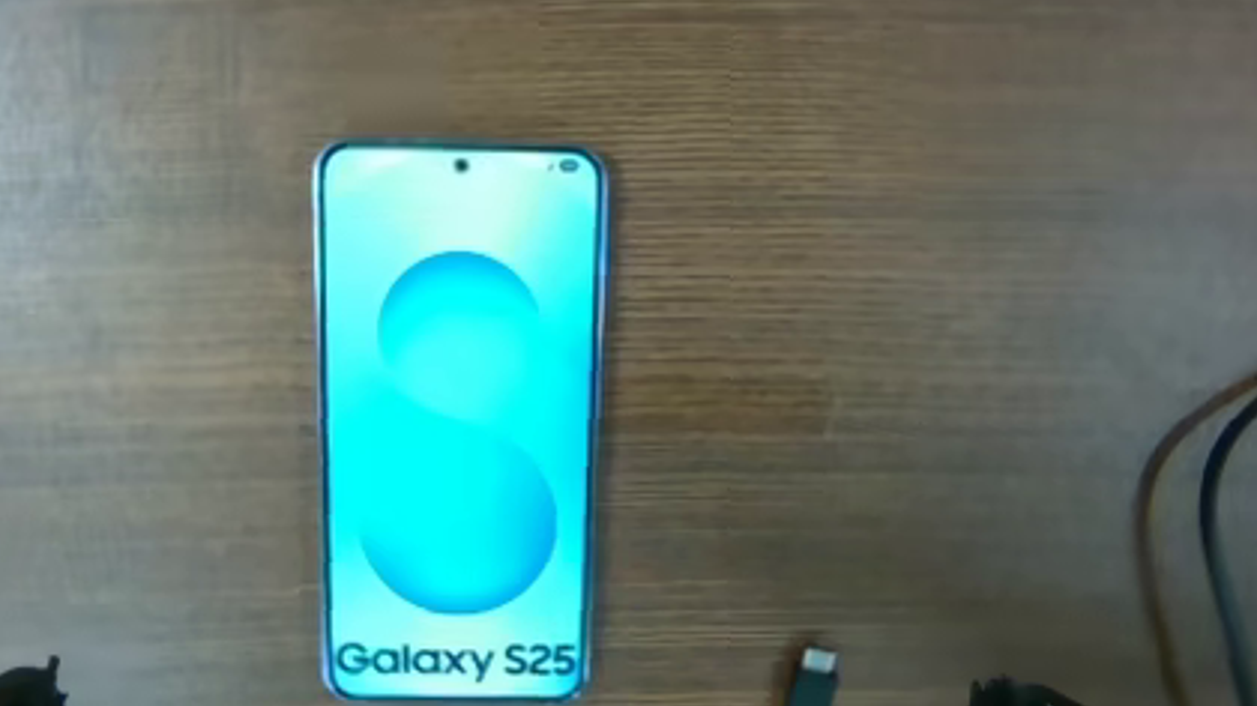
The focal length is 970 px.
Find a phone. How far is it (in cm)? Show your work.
Location: (456, 222)
Edges: (460, 145), (460, 698)
Size in pixels = 698 - 145 = 553 px
Actual size ≈ 14.5 cm
Depth = focal length · actual size / size in pixels = 970 · 14.5 / 553 = 25.4 cm
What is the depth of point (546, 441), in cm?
25.0
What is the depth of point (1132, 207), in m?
0.257
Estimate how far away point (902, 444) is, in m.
0.265
